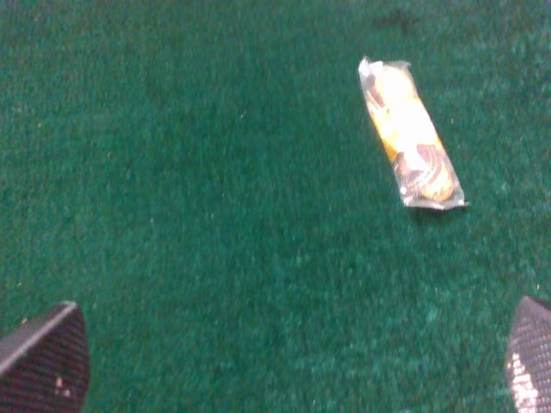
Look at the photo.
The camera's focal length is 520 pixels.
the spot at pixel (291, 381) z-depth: 36.3cm.
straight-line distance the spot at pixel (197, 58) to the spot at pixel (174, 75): 2.7cm.
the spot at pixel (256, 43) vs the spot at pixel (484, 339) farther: The spot at pixel (256, 43).
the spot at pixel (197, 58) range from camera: 46.5cm.
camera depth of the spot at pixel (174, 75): 45.8cm.
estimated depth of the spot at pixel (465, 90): 45.3cm.
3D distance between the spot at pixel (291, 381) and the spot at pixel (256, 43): 29.1cm.
